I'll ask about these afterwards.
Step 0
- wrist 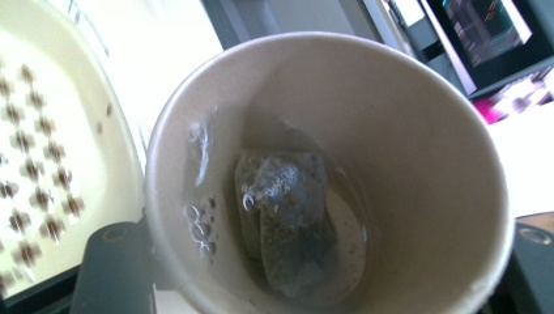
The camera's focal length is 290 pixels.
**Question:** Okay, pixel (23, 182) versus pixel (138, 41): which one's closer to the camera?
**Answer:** pixel (23, 182)

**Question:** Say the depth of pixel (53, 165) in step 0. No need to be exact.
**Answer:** 8 inches

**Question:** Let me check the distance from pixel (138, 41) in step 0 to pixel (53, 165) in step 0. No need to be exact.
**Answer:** 7 inches

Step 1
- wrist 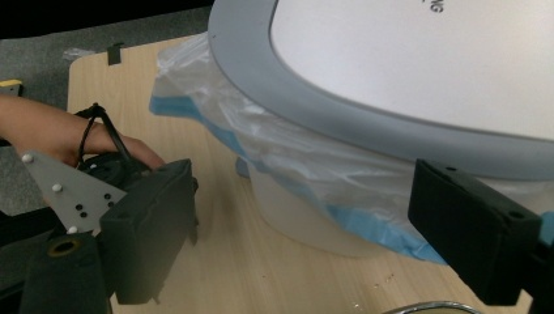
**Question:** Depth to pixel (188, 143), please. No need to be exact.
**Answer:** 16 inches

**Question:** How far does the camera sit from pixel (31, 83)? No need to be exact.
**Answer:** 52 inches

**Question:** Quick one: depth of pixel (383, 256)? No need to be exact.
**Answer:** 13 inches

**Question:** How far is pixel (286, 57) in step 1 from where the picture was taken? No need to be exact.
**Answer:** 5 inches

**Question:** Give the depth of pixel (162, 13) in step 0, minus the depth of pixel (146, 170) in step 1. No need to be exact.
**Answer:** 3 inches

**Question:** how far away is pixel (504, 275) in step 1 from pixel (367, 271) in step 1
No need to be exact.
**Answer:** 11 inches

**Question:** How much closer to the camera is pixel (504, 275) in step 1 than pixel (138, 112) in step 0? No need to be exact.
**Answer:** 8 inches

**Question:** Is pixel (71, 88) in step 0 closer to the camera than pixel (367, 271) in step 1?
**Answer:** yep

